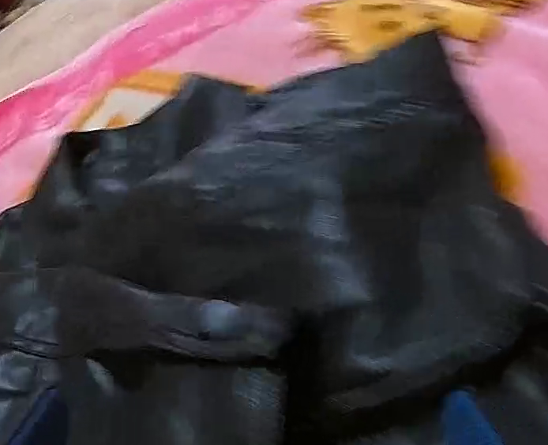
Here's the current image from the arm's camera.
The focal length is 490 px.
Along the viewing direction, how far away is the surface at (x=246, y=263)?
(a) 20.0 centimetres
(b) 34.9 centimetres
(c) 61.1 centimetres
(a) 20.0 centimetres

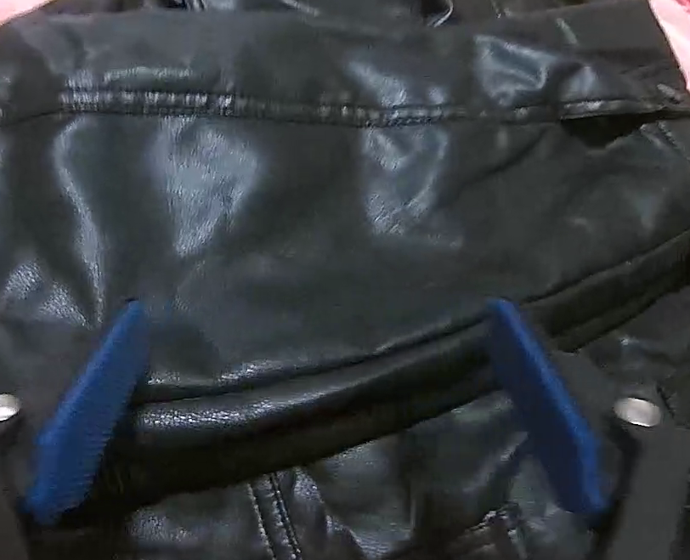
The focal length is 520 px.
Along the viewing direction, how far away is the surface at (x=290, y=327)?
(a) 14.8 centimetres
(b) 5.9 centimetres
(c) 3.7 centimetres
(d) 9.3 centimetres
(a) 14.8 centimetres

